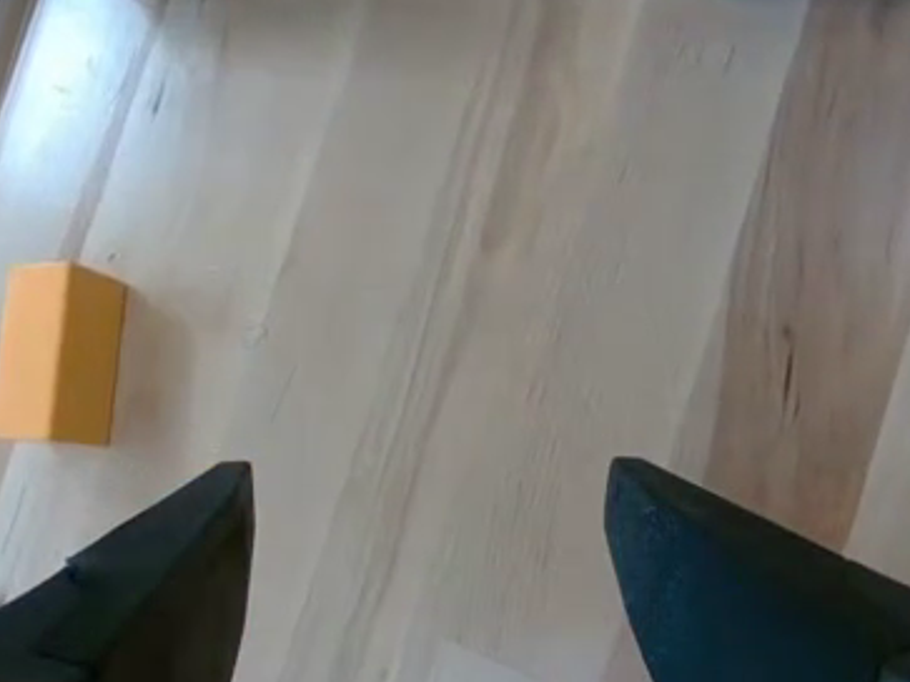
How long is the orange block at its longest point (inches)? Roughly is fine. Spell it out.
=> Two inches
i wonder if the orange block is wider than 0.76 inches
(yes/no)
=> Yes
